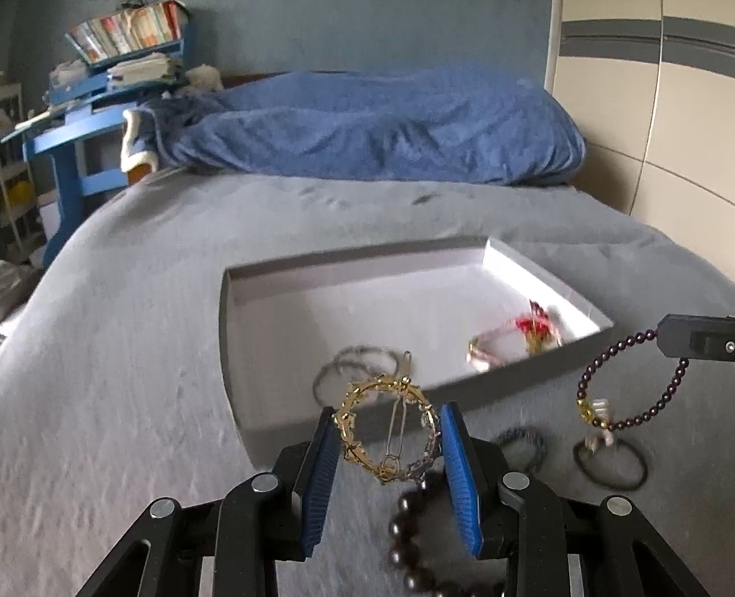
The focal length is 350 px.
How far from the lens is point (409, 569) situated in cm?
12.1

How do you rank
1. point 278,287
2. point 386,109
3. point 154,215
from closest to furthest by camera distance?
point 278,287 → point 154,215 → point 386,109

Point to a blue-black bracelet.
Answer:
(527, 435)

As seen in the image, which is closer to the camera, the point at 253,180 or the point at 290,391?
the point at 290,391

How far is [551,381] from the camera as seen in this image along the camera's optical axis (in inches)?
9.29

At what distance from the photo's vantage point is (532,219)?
623 mm

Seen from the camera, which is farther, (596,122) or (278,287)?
(596,122)

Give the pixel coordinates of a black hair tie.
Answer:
(612,461)

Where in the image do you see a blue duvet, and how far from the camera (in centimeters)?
(370, 124), 89.5 centimeters

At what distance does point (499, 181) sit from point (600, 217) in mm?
311

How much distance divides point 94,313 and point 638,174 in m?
1.815

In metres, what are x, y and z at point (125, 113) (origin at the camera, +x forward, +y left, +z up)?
(0.702, 0.672, 0.524)

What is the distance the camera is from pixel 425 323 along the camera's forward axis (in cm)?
29.7

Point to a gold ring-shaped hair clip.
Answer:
[387,435]

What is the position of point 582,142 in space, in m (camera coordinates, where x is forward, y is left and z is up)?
(0.900, -0.672, 0.521)

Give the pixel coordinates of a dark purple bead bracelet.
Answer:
(630,387)

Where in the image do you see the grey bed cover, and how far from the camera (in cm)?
(107, 409), 19.2 cm

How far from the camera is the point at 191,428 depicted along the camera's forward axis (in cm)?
19.1

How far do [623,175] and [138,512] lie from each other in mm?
1852

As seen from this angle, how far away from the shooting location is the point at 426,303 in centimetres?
32.4

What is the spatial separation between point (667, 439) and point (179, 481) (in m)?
0.332

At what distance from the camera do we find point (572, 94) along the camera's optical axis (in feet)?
4.821

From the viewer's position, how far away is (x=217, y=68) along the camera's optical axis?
51.68 inches
